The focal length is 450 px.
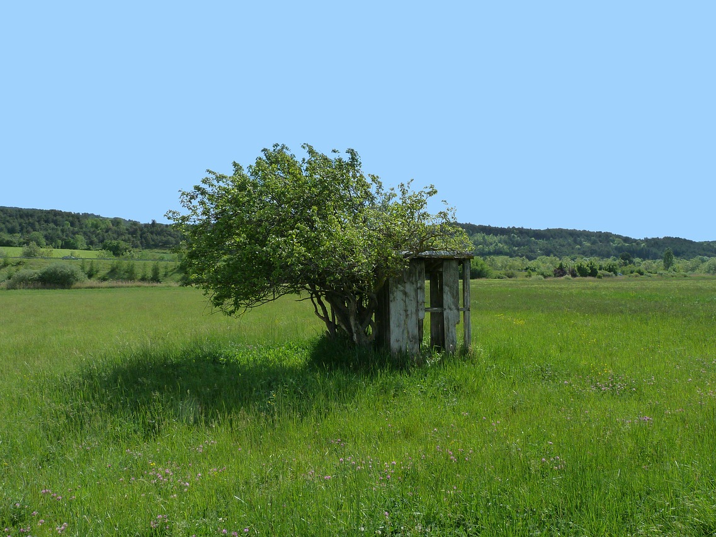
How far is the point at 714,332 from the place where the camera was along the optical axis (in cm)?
1434

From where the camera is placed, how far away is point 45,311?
3036cm

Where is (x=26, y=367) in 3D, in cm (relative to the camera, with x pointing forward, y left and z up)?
(1131, 825, -248)

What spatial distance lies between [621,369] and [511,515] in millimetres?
7139

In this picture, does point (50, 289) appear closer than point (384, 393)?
No

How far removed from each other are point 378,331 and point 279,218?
397 centimetres

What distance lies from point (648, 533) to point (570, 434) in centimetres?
210

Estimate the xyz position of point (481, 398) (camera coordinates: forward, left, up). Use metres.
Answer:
(7.91, -2.20, -2.31)

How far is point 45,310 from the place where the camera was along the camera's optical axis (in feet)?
105

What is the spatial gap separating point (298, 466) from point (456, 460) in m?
1.84

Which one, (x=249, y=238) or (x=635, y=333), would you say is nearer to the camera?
(x=249, y=238)

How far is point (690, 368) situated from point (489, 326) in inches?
302

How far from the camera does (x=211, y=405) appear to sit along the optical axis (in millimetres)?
7860

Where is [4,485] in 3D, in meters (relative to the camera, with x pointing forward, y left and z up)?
(5.22, 4.05, -2.49)

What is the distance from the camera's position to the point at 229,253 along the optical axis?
383 inches

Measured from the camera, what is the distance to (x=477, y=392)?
827 cm

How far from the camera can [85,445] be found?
6.47 meters

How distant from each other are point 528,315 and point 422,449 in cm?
1819

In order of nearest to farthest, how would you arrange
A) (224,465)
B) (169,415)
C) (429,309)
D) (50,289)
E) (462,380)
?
(224,465)
(169,415)
(462,380)
(429,309)
(50,289)

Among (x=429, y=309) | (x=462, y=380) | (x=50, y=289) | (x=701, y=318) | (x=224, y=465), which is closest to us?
(x=224, y=465)

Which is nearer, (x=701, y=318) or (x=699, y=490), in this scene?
(x=699, y=490)

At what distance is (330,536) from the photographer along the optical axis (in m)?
3.83

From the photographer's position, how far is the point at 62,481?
5.27 meters
